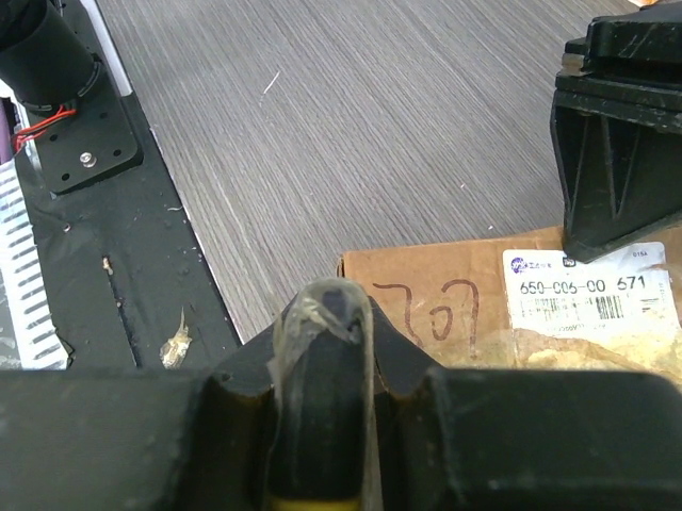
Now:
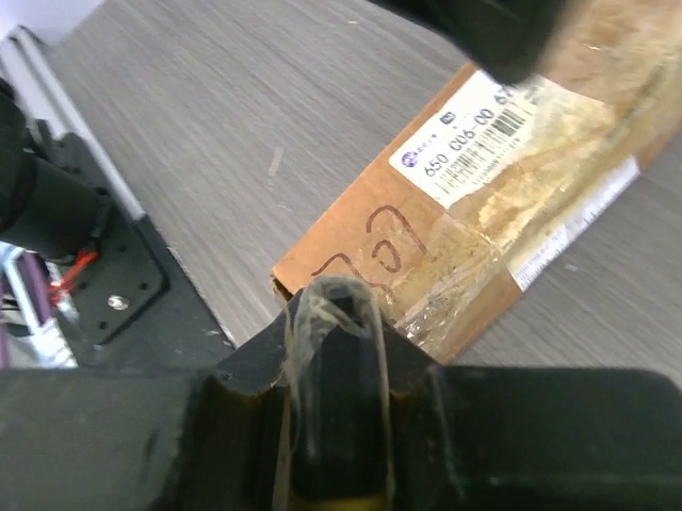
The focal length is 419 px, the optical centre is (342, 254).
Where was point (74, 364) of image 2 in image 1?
[24, 206]
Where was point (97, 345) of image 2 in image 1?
[54, 194]
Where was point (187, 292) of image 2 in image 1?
[158, 169]
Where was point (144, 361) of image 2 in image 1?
[99, 219]
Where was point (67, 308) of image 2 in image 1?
[30, 153]
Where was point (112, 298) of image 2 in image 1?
[83, 154]
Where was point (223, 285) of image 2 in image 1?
[194, 172]
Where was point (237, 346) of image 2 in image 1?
[193, 225]
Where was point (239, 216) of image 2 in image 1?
[225, 119]
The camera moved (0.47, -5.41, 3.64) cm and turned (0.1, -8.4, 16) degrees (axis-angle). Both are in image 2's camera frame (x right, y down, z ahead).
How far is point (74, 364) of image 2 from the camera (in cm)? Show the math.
In image 1: (24, 206)
Lens distortion: small
With the camera's turn undone = (24, 206) rotated by (-0.1, 8.4, -16) degrees = (110, 284)
Shift in y = 284 - 364 = -80 px
Pixels from centre = 284 - 254 = 30 px
Depth = (focal length * move down - pixels from centre * move ahead) / shift = (419 * (-5.41) - 30 * 3.64) / (-80) = (-2266.79 - 109.2) / (-80) = -2375.99 / (-80) = 29.7 cm
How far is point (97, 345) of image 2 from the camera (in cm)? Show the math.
In image 1: (54, 194)
Lens distortion: small
With the camera's turn undone = (54, 194) rotated by (-0.1, 8.4, -16) degrees = (131, 267)
Shift in y = 267 - 345 = -78 px
Pixels from centre = 267 - 254 = 13 px
Depth = (focal length * move down - pixels from centre * move ahead) / shift = (419 * (-5.41) - 13 * 3.64) / (-78) = (-2266.79 - 47.32) / (-78) = -2314.11 / (-78) = 29.7 cm
